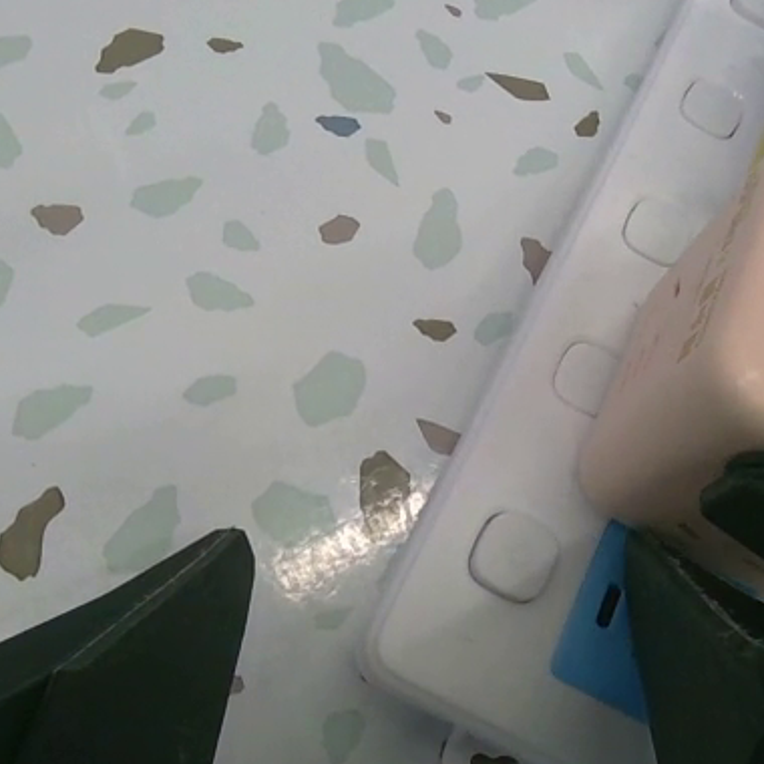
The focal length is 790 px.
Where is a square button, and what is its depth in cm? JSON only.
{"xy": [710, 105], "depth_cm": 20.4}
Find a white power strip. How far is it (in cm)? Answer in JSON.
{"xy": [463, 634], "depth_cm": 14.8}
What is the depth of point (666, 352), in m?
0.131
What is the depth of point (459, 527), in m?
0.155
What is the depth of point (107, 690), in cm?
8.9
